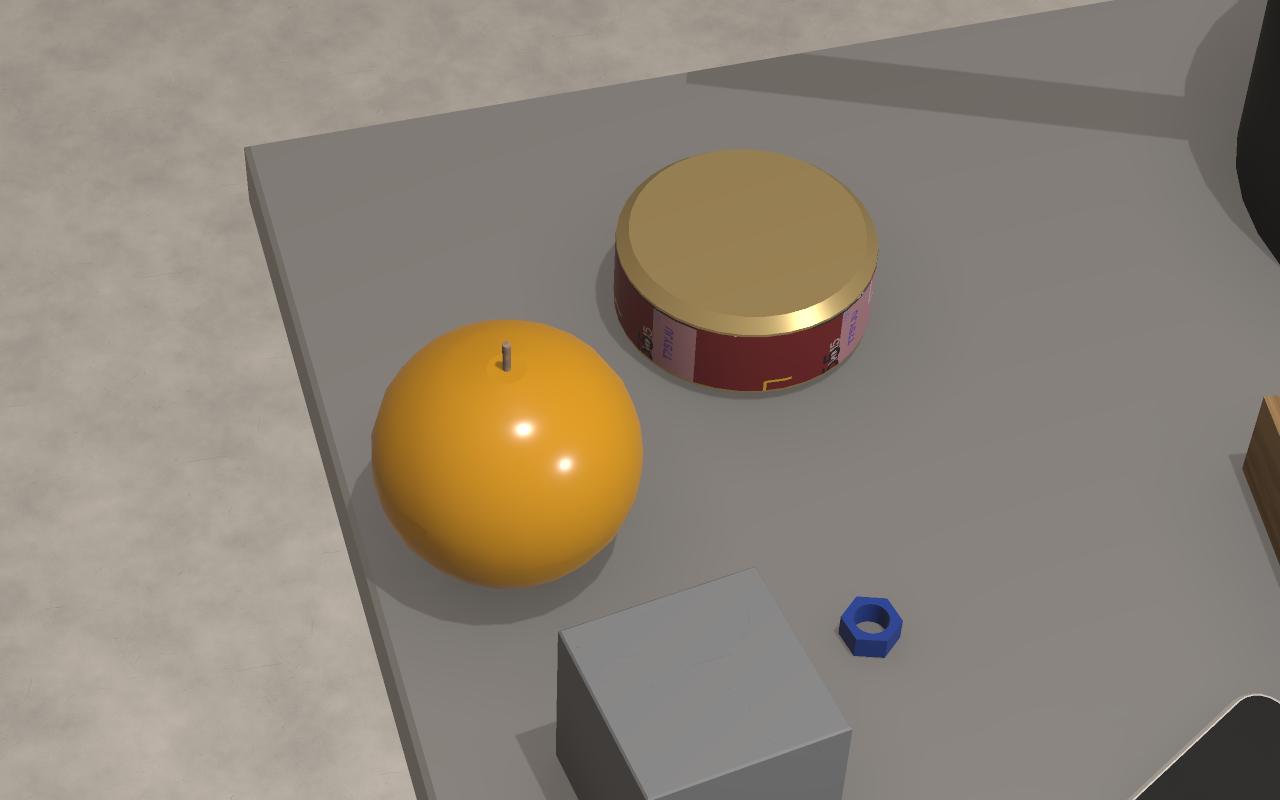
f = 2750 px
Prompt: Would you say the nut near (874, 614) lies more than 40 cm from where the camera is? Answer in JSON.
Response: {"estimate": true}

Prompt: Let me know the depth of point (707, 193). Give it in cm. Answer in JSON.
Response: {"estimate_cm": 89.7}

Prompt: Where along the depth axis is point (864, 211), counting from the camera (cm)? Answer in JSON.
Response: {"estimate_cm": 89.6}

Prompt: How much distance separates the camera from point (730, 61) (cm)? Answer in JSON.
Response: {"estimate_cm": 240.6}

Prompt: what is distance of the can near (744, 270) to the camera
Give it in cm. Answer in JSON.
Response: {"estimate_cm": 87.4}

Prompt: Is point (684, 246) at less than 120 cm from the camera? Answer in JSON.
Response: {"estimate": true}

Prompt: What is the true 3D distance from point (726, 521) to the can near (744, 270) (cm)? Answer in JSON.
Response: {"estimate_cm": 8.3}

